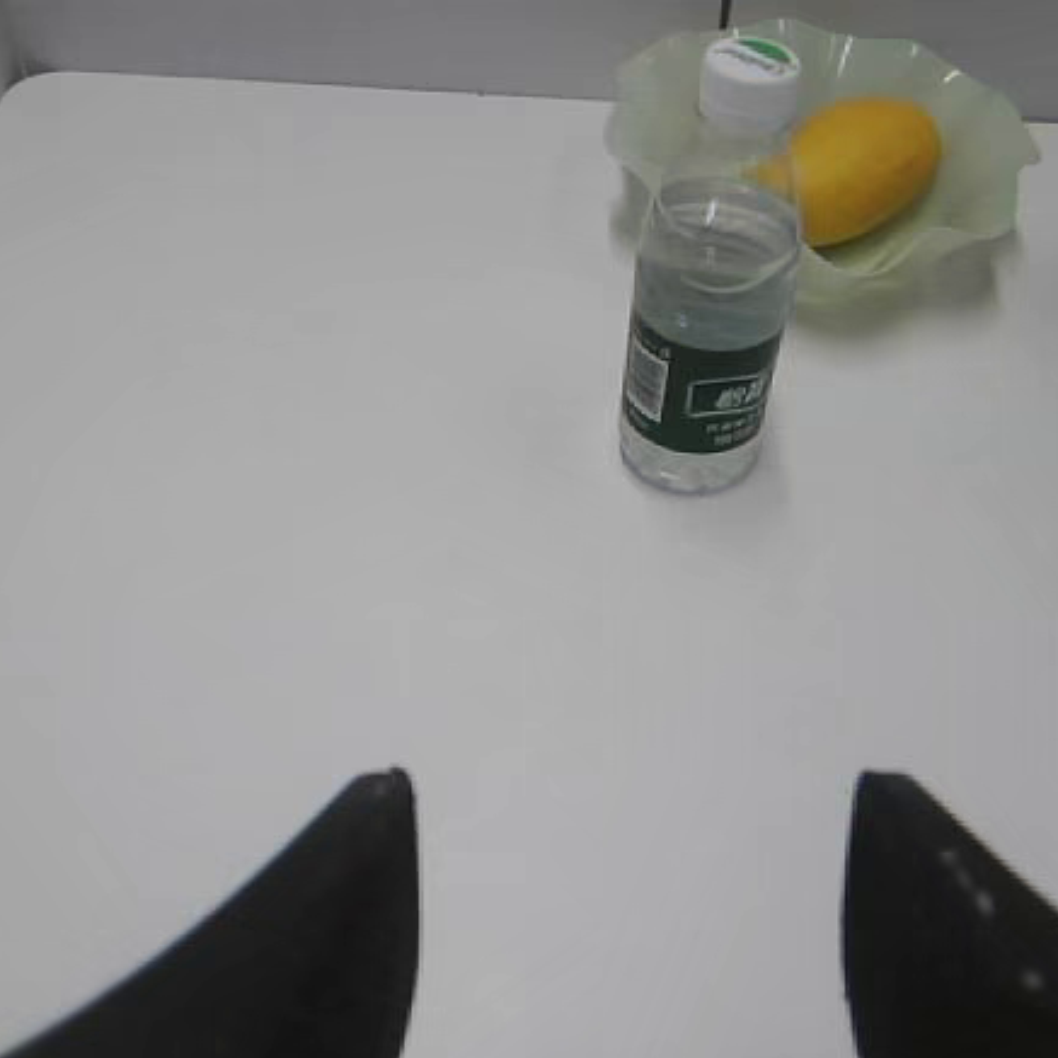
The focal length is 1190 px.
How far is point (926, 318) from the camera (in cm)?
57.3
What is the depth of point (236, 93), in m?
0.673
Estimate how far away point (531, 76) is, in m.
0.687
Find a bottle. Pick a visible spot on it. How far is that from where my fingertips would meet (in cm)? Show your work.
Where the fingertips would meet: pixel (630, 889), depth ≈ 12.0 cm
Bottle: pixel (717, 255), depth ≈ 40.6 cm
Forward = object depth - fingertip depth = 40.6 - 12.0 = 28.6 cm
Right of the fingertips ≈ 3.6 cm
Down from the fingertips ≈ -13.2 cm
Straight-line distance = √(forward² + right² + down²) = √(28.6² + 3.6² + (-13.2)²) = 31.7 cm
